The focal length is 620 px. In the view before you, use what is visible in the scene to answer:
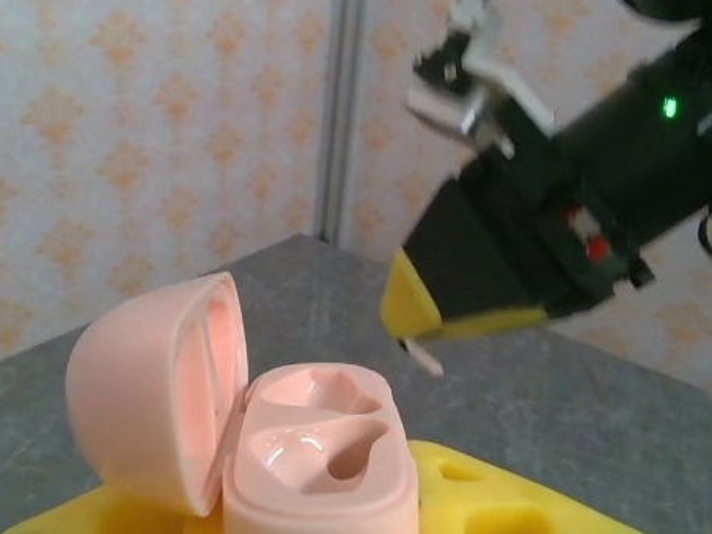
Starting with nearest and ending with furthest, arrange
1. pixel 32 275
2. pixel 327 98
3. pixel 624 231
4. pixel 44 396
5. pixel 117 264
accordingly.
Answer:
pixel 624 231 < pixel 44 396 < pixel 32 275 < pixel 117 264 < pixel 327 98

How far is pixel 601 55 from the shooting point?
26.51 inches

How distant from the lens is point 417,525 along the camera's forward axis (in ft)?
0.204

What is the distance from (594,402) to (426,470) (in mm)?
593

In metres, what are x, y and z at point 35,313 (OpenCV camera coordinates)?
(-0.310, 0.045, 0.579)

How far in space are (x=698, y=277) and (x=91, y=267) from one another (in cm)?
64.4

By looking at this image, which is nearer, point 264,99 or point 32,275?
point 32,275

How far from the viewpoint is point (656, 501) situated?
1.661 feet

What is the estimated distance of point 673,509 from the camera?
502mm

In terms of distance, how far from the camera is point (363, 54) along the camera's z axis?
825 mm

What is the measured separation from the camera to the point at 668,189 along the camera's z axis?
0.713ft

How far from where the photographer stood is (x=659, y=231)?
228 mm

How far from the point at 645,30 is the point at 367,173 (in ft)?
1.272

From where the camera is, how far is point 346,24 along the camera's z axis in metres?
0.799

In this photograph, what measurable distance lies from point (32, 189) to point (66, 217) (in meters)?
0.048

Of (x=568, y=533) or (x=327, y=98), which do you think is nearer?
(x=568, y=533)

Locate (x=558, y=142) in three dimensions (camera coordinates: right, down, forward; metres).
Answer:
(0.076, -0.047, 0.236)

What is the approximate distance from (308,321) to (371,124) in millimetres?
315

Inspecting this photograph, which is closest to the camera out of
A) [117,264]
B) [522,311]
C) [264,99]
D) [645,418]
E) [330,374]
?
[330,374]

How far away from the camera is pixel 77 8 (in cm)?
51.4

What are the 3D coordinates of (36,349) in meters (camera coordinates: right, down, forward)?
(-0.310, 0.080, 0.583)

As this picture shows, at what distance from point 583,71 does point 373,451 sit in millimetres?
708

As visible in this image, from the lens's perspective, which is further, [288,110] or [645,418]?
[288,110]
